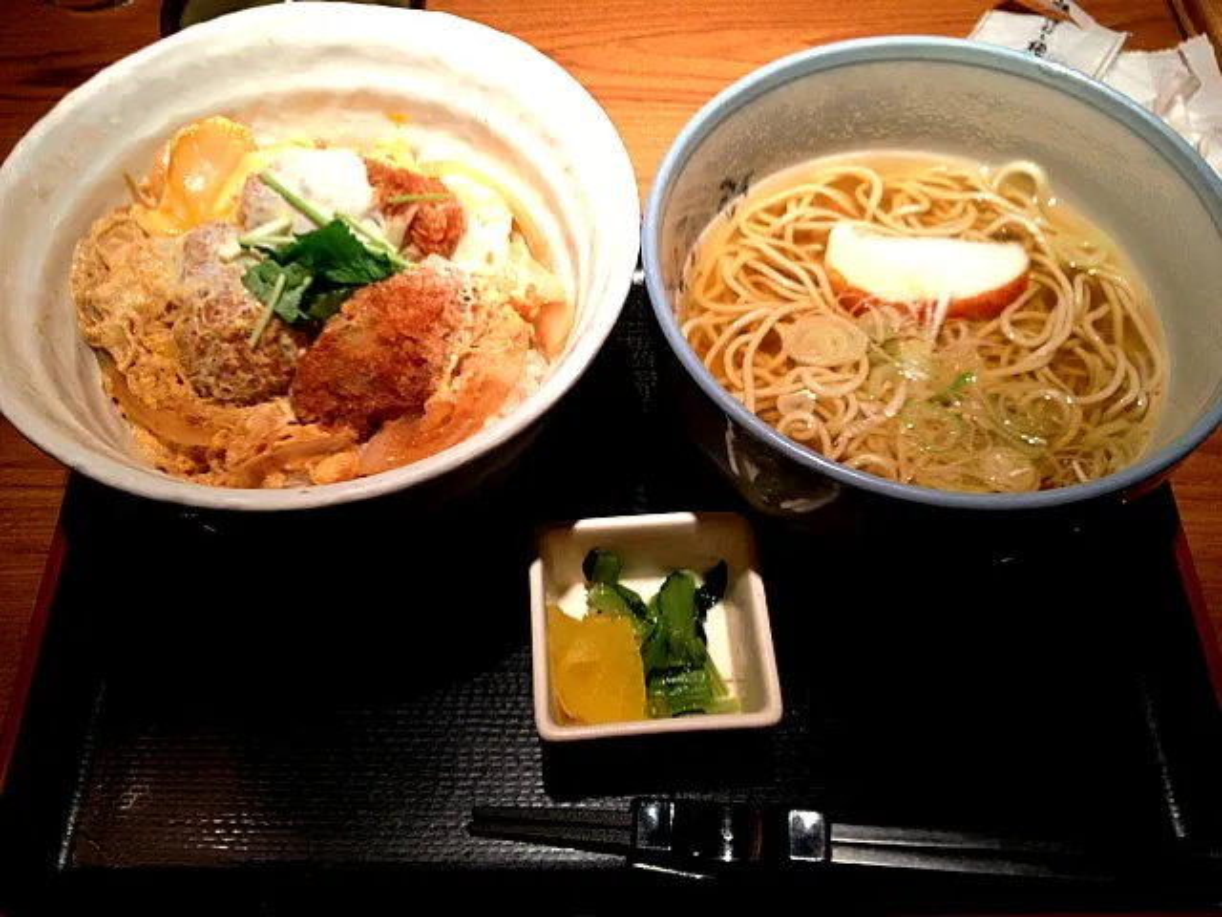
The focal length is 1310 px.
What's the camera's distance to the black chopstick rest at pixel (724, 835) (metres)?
0.361 metres

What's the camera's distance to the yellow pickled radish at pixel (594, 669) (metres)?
0.372 metres

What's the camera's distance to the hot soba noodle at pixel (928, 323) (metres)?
0.436 metres

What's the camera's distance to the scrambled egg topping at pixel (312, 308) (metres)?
0.402 metres

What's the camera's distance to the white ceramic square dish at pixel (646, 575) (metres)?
0.407 metres

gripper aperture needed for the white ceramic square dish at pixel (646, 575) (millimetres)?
72 millimetres

